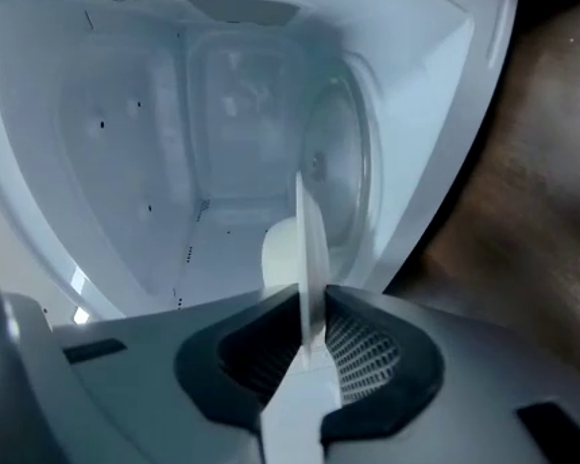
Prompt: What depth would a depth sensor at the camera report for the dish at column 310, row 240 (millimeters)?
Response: 111 millimeters.

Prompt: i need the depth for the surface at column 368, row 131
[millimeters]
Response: 111 millimeters.

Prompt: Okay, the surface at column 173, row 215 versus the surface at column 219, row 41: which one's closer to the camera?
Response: The surface at column 219, row 41.

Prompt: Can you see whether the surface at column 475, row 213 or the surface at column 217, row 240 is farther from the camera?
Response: The surface at column 217, row 240.

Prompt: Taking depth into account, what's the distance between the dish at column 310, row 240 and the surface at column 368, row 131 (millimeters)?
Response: 77 millimeters.

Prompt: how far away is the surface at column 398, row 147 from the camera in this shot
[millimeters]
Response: 90 millimeters.

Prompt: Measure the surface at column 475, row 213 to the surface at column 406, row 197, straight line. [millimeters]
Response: 48 millimeters.

